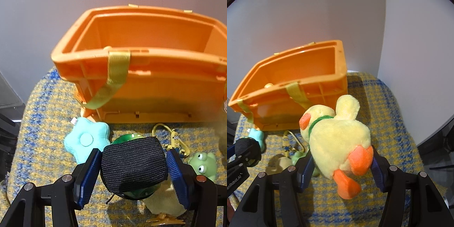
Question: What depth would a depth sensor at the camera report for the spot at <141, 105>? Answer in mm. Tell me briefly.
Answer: The camera is 215 millimeters from the spot at <141, 105>.

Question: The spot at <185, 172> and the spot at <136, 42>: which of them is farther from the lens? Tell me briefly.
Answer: The spot at <136, 42>, by depth.

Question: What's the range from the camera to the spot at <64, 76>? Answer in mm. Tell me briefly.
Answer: Estimated at 152 millimeters.

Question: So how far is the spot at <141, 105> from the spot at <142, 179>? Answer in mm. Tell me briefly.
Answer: Somewhere around 138 millimeters.

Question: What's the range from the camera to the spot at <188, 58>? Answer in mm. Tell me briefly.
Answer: Around 118 millimeters.

